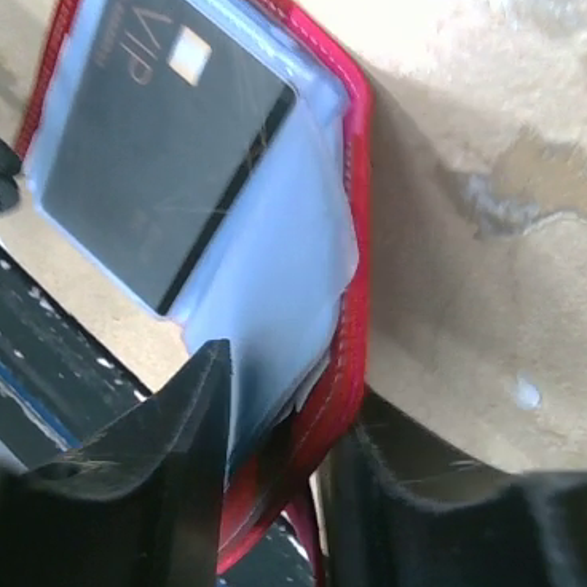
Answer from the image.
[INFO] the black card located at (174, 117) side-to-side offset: left by 2.3 centimetres
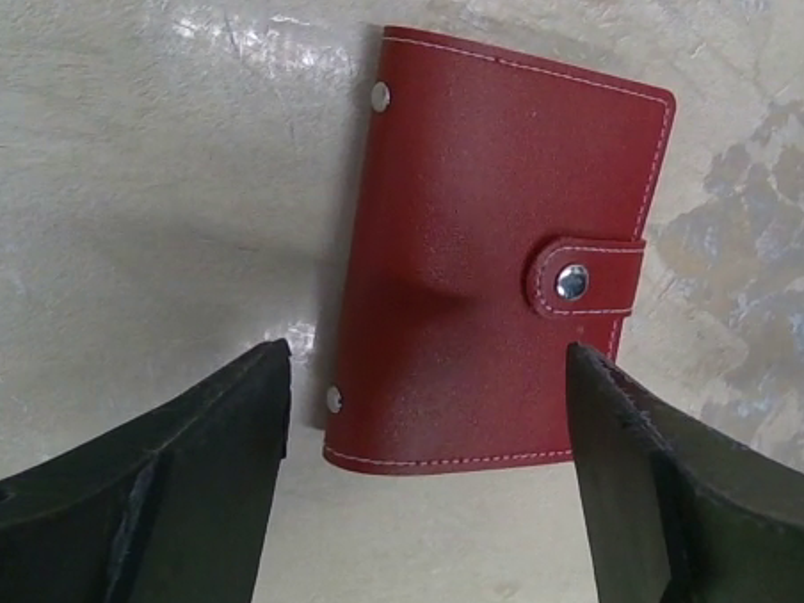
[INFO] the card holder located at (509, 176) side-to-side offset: right by 1.9 centimetres
